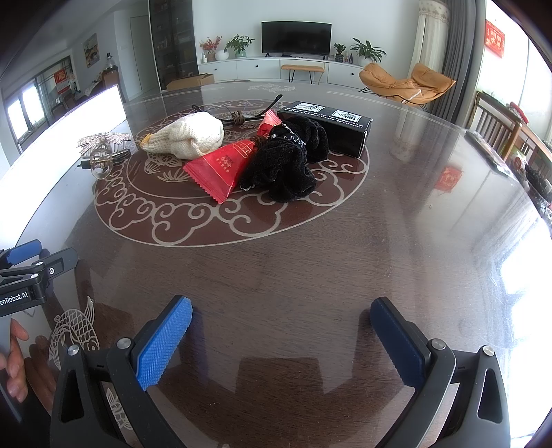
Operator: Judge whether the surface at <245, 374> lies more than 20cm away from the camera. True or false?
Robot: False.
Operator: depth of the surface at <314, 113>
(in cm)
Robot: Around 20.8cm.
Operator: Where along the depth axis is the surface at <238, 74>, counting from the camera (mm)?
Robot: Around 2263mm.
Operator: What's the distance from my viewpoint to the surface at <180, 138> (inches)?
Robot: Around 7.1in.
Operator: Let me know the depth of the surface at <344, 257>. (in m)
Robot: Around 0.136m.
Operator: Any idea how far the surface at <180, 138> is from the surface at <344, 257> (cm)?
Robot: Around 18.7cm.
